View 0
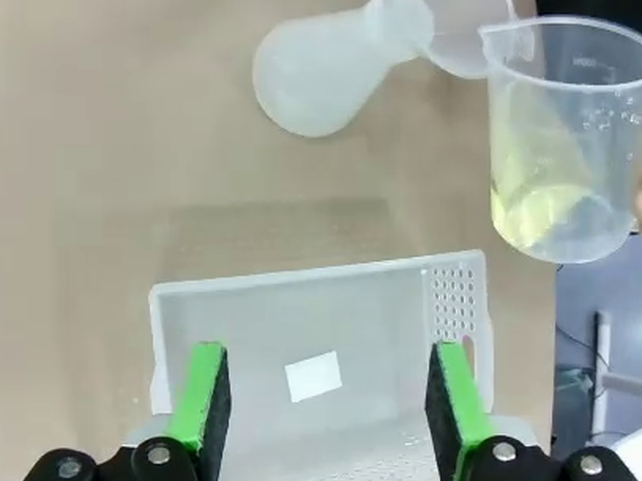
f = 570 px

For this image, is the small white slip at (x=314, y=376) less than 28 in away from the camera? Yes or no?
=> Yes.
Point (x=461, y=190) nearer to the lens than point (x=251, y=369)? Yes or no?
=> No.
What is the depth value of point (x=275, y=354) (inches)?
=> Roughly 19.3 in.
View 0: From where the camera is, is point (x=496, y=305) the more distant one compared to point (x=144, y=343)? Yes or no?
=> Yes.
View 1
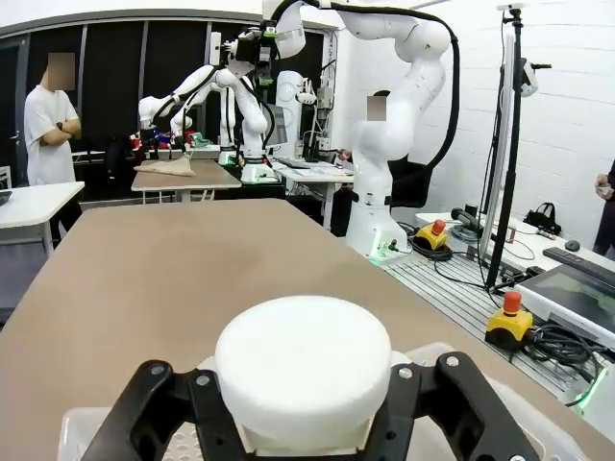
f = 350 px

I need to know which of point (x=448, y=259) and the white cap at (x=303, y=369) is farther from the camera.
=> Point (x=448, y=259).
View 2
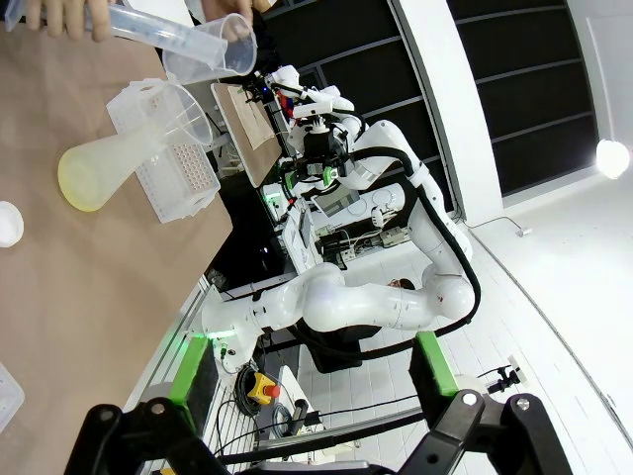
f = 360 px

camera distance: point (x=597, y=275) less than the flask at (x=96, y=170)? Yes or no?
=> No.
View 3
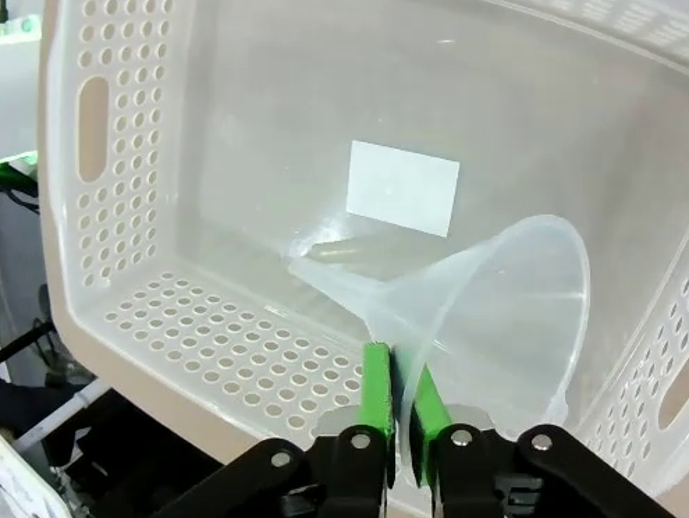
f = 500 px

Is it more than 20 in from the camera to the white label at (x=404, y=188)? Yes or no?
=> No.
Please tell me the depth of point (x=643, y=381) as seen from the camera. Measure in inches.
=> Roughly 7.3 in.
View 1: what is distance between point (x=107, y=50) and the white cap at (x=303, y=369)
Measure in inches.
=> Roughly 208.7 in.
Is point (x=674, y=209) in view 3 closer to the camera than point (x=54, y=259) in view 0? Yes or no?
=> Yes.
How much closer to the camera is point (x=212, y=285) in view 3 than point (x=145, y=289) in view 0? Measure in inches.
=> 5.7 in.
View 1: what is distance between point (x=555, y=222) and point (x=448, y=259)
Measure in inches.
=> Roughly 70.3 in.
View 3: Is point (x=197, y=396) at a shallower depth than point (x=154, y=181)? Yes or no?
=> Yes.
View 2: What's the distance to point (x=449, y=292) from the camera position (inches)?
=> Roughly 31.9 in.
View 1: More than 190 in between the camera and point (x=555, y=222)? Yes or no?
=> No.
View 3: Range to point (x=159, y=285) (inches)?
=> Roughly 11.4 in.
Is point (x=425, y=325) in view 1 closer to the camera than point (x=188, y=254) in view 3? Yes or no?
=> No.
